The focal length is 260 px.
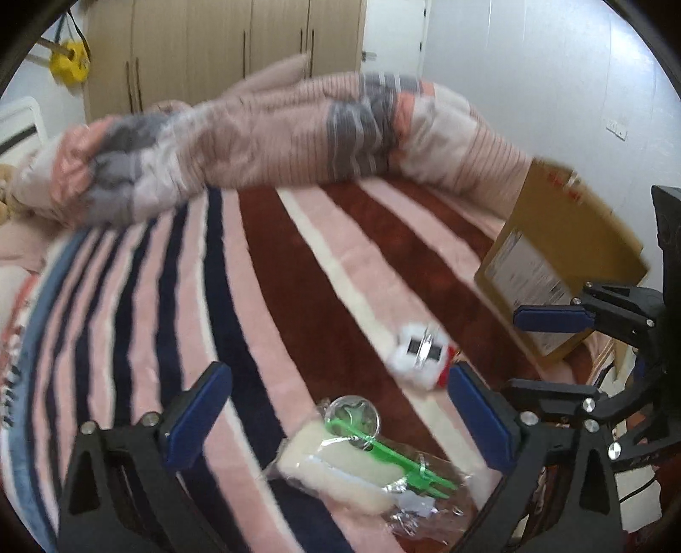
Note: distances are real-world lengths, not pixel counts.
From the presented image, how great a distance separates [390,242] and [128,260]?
41.3cm

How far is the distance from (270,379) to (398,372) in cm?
11.3

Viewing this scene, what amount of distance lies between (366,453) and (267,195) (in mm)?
445

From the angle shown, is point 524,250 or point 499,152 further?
point 499,152

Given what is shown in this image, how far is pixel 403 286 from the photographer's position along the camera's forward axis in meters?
0.30

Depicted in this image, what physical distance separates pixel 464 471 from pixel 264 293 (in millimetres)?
271

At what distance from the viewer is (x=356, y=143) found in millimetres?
432

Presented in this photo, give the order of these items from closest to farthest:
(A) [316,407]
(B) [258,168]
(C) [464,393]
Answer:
(C) [464,393]
(A) [316,407]
(B) [258,168]

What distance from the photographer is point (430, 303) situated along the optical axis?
0.28 m

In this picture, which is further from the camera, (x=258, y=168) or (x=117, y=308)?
(x=258, y=168)

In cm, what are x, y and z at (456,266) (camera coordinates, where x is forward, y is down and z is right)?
(32.5, -2.8, 15.8)

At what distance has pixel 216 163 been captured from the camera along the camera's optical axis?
473 millimetres

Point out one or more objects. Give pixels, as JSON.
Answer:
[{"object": "clear packet", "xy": [353, 451]}]

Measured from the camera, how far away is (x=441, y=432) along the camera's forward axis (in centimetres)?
19.0

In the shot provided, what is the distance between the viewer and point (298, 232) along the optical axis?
14.32 inches

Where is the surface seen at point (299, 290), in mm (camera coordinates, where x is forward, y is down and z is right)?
(288, 3, -44)

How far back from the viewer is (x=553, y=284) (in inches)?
7.65

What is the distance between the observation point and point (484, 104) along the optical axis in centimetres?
167.0
